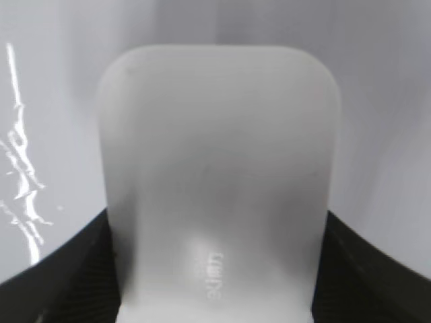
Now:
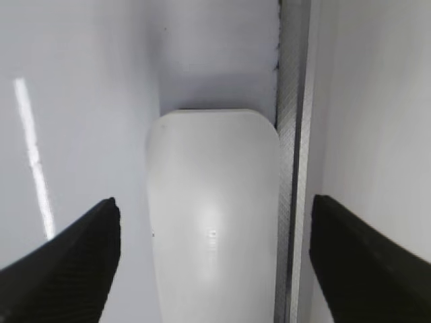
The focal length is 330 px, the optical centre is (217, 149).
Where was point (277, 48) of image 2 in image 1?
out of view
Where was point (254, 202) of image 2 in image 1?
out of view
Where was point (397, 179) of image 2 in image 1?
out of view
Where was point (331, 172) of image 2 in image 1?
out of view
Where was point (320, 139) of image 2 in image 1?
out of view
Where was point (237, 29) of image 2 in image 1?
out of view
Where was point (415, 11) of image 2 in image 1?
out of view
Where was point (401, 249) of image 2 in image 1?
on the gripper
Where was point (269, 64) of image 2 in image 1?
out of view
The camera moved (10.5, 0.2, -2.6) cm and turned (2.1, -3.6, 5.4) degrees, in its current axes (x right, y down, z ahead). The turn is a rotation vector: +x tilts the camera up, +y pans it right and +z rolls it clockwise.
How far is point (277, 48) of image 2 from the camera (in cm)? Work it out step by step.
Same point in image 1: out of view, so can't triangulate
Depth by eye: about 15.7 cm
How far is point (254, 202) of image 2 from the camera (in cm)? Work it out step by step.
Same point in image 1: out of view, so can't triangulate
Depth by eye: about 18.5 cm
